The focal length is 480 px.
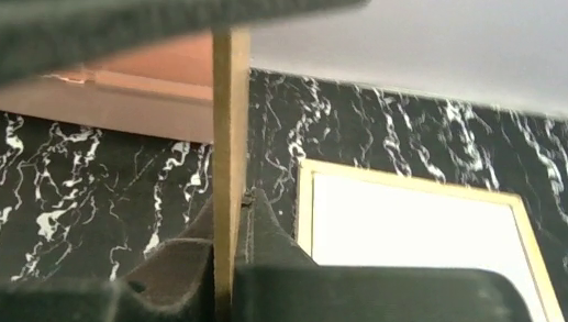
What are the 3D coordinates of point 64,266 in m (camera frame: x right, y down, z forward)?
(-0.245, 0.117, 0.523)

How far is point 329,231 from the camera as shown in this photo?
0.630m

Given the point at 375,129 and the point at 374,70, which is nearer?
the point at 375,129

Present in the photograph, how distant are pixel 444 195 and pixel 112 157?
0.477 m

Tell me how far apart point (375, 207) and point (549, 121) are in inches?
17.60

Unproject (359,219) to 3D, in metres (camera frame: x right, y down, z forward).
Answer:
(0.102, 0.078, 0.653)

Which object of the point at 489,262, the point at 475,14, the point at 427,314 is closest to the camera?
the point at 427,314

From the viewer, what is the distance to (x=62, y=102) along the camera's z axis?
0.610m

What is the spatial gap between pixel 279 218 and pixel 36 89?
35.3 cm

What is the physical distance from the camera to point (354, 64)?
0.826 meters

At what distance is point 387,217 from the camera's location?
2.182ft

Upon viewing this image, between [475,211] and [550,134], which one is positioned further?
[550,134]

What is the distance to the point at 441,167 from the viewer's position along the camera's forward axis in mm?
752

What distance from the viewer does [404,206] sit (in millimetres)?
685

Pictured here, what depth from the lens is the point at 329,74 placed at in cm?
83.5

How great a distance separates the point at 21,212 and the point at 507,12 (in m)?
0.753

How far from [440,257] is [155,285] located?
0.618 metres

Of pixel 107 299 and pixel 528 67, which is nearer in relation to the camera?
pixel 107 299

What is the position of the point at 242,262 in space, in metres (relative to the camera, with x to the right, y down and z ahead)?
(-0.008, 0.018, 0.088)

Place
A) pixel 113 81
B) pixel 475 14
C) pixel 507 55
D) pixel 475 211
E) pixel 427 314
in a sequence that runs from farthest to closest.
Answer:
pixel 507 55
pixel 475 14
pixel 475 211
pixel 113 81
pixel 427 314

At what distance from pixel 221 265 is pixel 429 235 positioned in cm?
61.8

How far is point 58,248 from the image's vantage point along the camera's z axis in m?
0.535

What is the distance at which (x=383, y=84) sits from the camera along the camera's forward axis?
852mm
